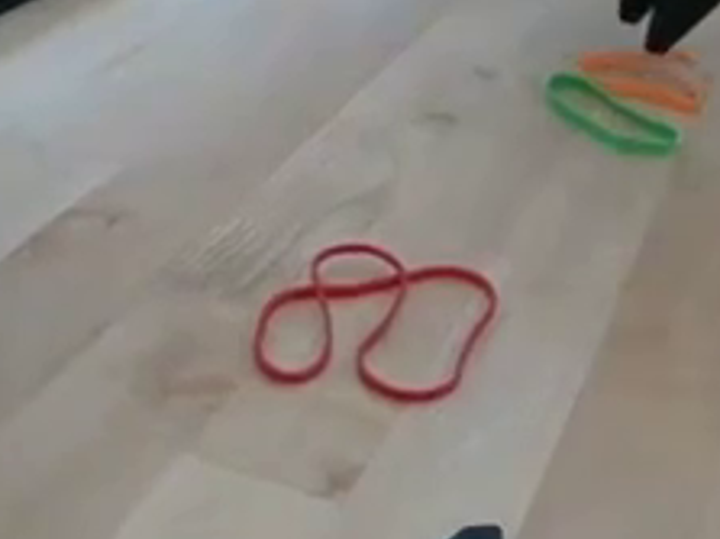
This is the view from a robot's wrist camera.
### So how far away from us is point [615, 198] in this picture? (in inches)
The depth is 16.3 in.

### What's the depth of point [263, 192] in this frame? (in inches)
About 15.8 in from the camera.

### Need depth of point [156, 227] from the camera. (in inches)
Around 14.9 in.

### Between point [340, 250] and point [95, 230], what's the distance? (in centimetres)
Just about 8.0 cm.

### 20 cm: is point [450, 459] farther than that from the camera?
Yes

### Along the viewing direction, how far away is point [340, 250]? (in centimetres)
Around 37.5 cm.

